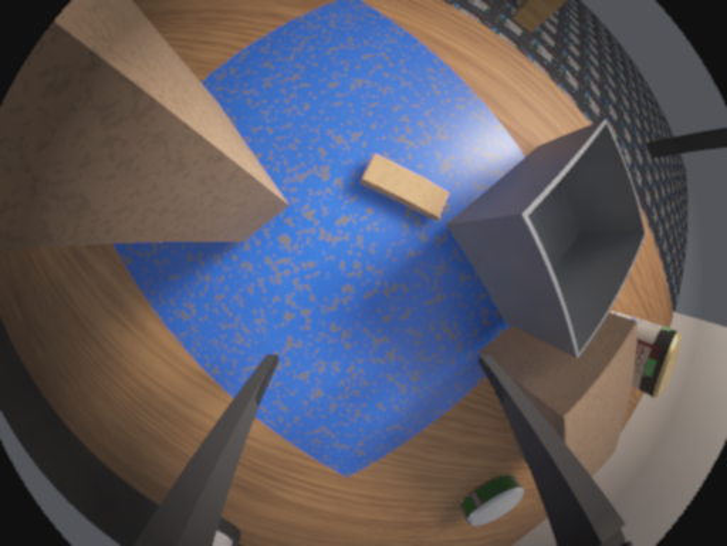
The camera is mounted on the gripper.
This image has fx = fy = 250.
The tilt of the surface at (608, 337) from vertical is 0°.
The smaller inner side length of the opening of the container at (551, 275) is 9 centimetres.
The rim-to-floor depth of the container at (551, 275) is 7 centimetres.
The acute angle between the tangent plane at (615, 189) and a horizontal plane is 90°.
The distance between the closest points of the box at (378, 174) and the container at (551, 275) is 1 centimetre.
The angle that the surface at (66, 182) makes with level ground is 90°.
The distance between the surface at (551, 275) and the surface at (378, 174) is 11 centimetres.
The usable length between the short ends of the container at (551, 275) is 12 centimetres.
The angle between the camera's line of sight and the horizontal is 81°.
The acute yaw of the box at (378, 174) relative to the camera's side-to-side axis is 25°.
